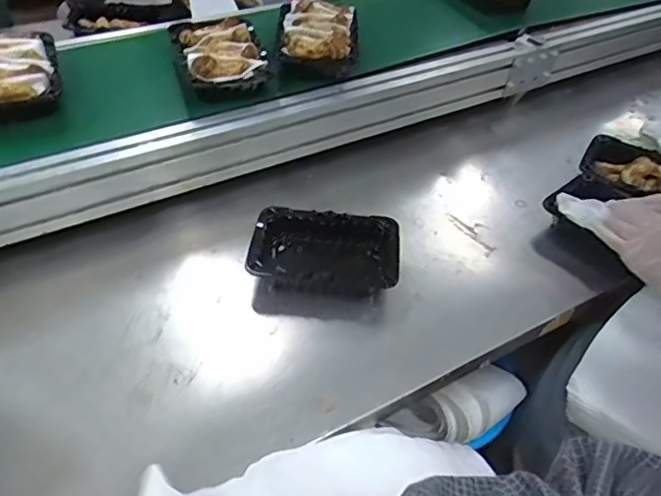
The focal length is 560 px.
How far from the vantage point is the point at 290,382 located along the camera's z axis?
61.8cm

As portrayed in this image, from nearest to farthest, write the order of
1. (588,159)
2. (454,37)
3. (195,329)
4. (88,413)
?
(88,413) → (195,329) → (588,159) → (454,37)

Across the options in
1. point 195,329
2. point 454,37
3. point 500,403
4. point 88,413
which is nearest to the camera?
point 88,413

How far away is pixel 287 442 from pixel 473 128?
695 mm

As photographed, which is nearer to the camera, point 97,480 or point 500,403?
point 97,480

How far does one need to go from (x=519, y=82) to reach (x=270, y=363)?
0.73m

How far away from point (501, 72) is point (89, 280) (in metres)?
0.78

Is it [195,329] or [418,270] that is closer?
[195,329]

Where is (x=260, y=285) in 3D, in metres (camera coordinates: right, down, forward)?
(-0.092, 0.049, 0.724)

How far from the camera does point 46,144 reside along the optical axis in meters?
0.76

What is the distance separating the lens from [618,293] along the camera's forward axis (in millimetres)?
752

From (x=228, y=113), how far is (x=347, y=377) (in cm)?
41.5

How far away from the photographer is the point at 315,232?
77.9 centimetres

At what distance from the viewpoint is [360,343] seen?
0.66 m

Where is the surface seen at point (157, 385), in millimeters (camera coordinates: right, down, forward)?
(-193, 154, 620)

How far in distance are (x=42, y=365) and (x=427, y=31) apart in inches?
35.80

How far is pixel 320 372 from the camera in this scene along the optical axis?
629 mm

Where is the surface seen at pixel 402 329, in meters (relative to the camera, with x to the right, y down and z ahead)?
(0.088, 0.099, 0.681)

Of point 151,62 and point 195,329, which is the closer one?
point 195,329

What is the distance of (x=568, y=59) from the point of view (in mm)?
1090

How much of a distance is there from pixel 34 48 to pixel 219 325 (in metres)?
0.49

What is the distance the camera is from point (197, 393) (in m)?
0.62

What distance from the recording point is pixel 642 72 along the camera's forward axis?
1.24m
